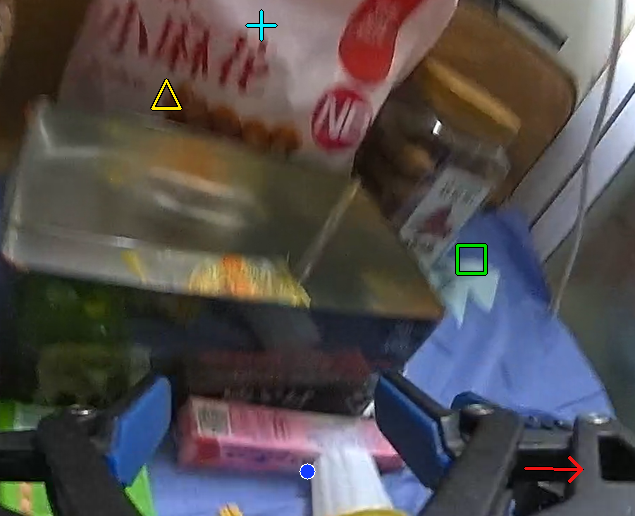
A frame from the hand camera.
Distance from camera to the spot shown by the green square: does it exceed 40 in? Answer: No
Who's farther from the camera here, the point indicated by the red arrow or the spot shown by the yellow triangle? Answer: The spot shown by the yellow triangle
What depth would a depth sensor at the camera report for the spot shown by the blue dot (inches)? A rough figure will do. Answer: 9 in
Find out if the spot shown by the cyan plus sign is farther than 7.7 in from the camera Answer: Yes
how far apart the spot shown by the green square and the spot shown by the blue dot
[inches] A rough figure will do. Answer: 13 in
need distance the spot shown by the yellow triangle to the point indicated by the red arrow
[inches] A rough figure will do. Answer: 10 in
